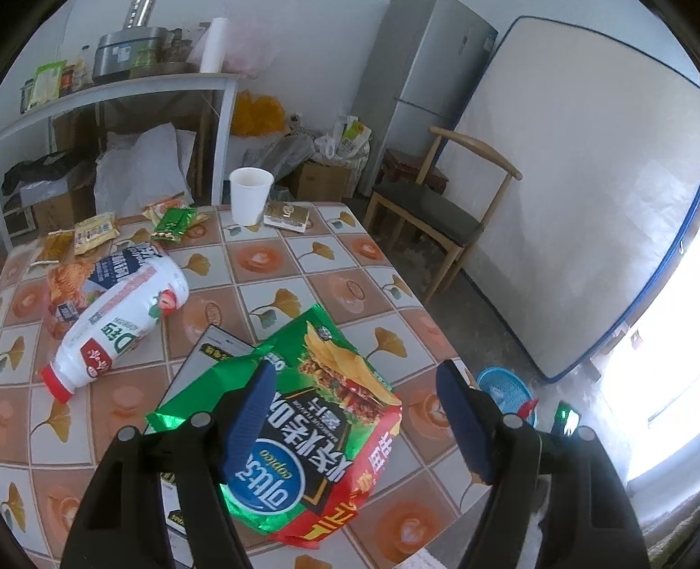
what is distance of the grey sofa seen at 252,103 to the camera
not visible
